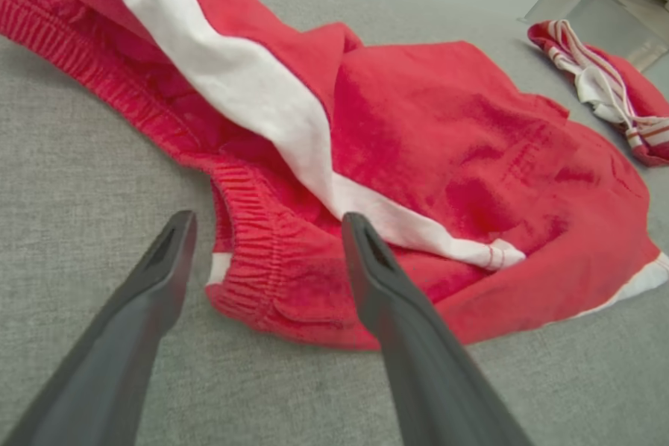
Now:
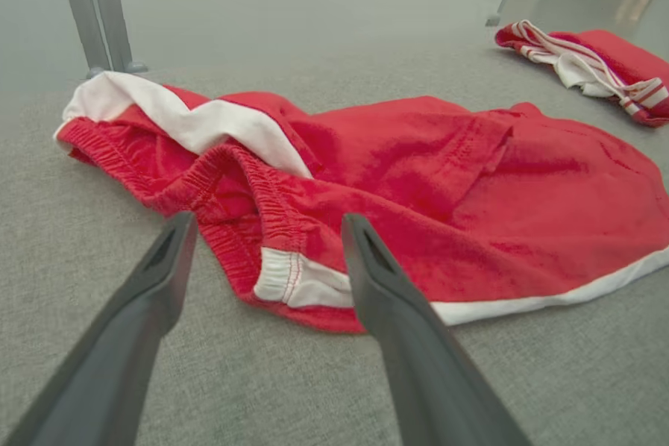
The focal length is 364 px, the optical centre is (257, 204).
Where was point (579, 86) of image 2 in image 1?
[592, 105]
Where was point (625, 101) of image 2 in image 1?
[631, 132]
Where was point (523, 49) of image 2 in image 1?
[552, 51]
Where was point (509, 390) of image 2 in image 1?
hidden
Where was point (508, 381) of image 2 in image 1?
hidden
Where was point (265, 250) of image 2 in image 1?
moved
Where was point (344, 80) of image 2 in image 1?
[370, 17]
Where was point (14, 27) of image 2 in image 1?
out of view
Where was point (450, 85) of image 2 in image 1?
hidden
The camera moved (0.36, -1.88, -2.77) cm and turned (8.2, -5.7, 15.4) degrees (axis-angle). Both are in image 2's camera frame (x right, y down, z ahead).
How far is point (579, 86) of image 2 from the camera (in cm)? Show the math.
In image 1: (592, 105)
Lens distortion: too large to triangulate
Estimated depth ≈ 35.1 cm
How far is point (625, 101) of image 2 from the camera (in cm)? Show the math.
In image 1: (631, 132)
Lens distortion: too large to triangulate
Estimated depth ≈ 30.8 cm
